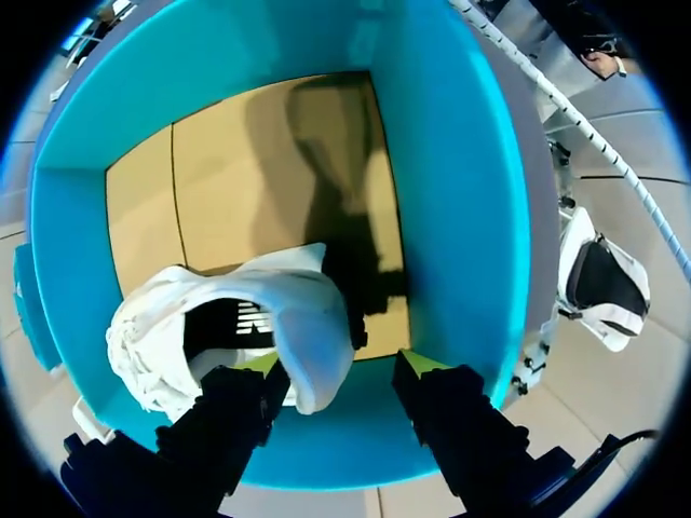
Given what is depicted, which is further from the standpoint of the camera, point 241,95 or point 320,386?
point 241,95

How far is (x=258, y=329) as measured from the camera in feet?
0.536

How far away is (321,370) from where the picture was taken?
0.086m

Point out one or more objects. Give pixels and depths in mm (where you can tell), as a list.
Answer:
- open teal cardboard shoebox [464, 215]: 87 mm
- white-and-grey lace-up trainer [307, 324]

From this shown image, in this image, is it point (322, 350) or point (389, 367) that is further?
point (389, 367)

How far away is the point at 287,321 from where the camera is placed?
0.304ft

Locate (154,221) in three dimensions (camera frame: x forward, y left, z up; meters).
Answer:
(0.181, 0.204, 0.046)

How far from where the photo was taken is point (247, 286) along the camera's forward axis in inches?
4.30

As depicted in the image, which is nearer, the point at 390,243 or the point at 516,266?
the point at 516,266

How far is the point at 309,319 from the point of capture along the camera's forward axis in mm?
99

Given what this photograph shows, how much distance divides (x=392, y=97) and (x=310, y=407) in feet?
0.635

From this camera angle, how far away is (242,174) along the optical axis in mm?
178

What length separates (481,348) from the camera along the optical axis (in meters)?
0.084

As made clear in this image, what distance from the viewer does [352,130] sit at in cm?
17.3

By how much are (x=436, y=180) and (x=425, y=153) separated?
0.019 meters

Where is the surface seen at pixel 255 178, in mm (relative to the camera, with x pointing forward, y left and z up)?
(179, 77, 75)

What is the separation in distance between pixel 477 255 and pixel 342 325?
72 millimetres
